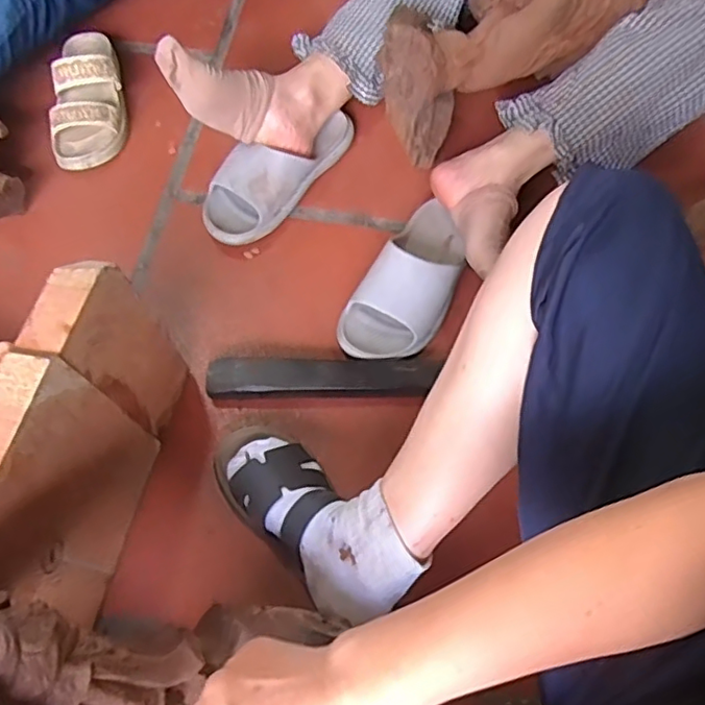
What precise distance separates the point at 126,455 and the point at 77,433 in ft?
0.30

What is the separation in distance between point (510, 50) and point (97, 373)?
56.3cm

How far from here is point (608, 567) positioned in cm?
29.3

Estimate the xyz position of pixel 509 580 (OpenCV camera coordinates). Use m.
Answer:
(0.081, 0.117, 0.316)

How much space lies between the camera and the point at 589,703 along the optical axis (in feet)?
1.31

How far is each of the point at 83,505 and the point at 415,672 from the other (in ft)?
1.20

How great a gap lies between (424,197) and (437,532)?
469 millimetres

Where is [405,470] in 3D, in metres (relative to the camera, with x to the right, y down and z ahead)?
(0.045, 0.100, 0.521)

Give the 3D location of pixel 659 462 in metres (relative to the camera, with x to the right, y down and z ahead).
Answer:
(0.207, 0.074, 0.414)

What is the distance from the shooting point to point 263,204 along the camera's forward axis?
2.501ft

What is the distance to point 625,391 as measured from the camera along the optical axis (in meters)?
0.43

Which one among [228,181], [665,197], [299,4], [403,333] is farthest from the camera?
[299,4]

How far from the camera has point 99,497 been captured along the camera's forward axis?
1.889ft

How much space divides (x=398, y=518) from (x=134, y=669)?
0.22 meters

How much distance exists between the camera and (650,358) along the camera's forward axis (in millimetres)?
424

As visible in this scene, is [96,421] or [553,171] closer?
[96,421]

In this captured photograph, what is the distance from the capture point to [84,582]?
56.5cm

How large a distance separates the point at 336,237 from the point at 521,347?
1.237 feet

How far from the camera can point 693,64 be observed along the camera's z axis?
715mm

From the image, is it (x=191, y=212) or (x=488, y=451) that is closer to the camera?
(x=488, y=451)

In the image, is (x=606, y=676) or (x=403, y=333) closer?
(x=606, y=676)

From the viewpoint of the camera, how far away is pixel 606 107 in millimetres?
730

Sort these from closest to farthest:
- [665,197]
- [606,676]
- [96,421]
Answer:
[606,676] → [665,197] → [96,421]
